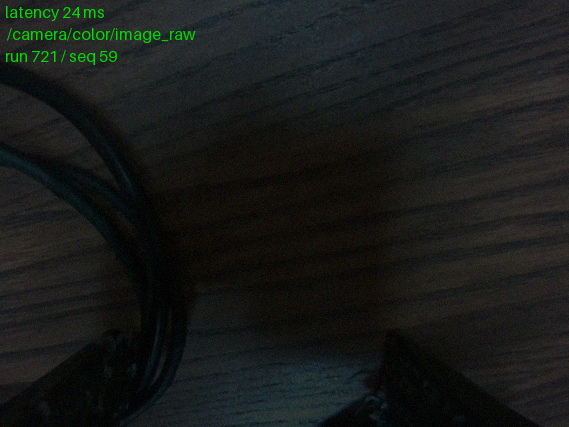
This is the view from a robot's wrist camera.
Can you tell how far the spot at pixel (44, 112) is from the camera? 87 millimetres
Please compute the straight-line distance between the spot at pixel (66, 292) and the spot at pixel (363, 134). 83 millimetres
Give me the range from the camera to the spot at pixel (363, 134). 88 millimetres
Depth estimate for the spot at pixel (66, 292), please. 95 millimetres
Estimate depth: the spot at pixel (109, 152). 87 millimetres
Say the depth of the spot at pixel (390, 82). 86 millimetres
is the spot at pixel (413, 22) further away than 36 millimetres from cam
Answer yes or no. Yes
